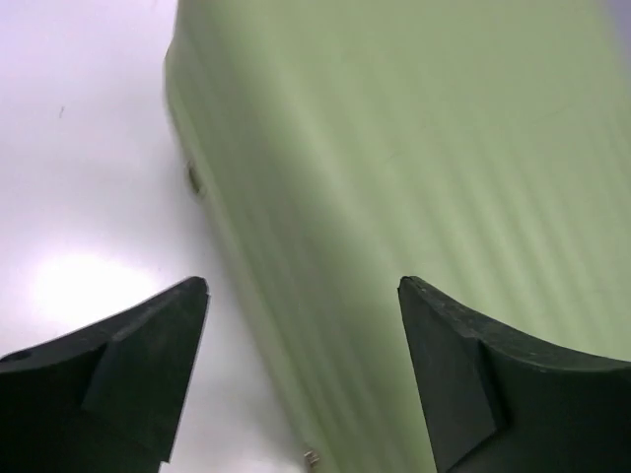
**distance from the spot at (259, 452) to the green shell at (414, 177)? A rough figure will do.**
12 inches

**distance from the spot at (552, 336) to the spot at (32, 136)? A rough figure will do.**
18 inches

**distance from the spot at (94, 276) to the spot at (495, 240)? A rough figure will do.**
13 inches

**distance from the spot at (504, 241) to the spot at (274, 400)? A rough figure will do.**
11 inches

